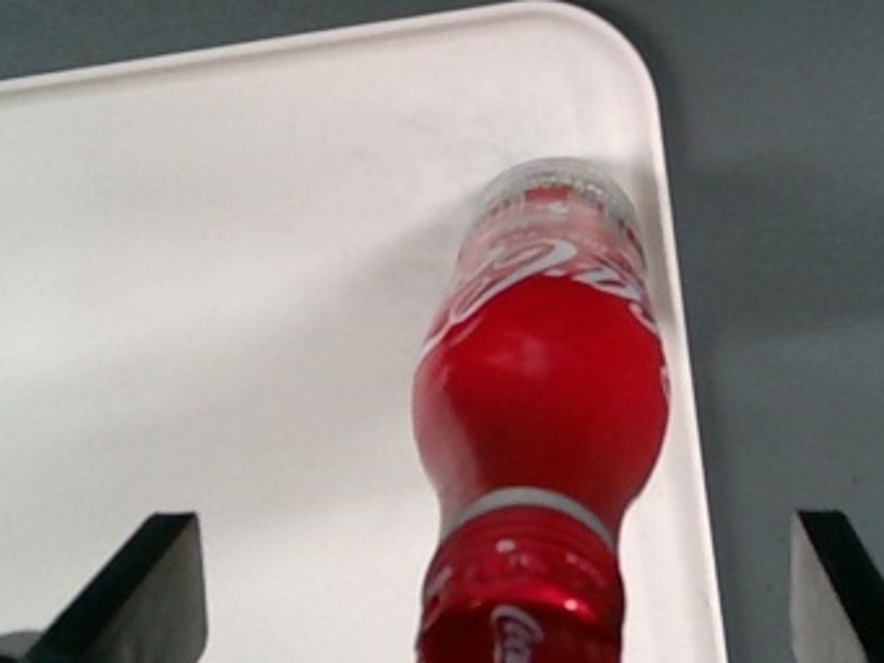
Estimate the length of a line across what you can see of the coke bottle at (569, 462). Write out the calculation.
Physical size ≈ 4.2 cm
Edge pixels: (422, 462), (656, 462)
Size in the image = 656 - 422 = 234 px
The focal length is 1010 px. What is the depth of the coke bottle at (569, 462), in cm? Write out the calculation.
Depth = focal length · physical size / size in the image = 1010 · 4.2 / 234 = 18.1 cm
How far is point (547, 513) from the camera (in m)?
0.14
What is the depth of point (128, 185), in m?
0.30
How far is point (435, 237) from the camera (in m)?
0.30
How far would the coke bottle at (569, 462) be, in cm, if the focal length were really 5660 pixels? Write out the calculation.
Depth = focal length · physical size / size in the image = 5660 · 4.2 / 234 = 101.6 cm
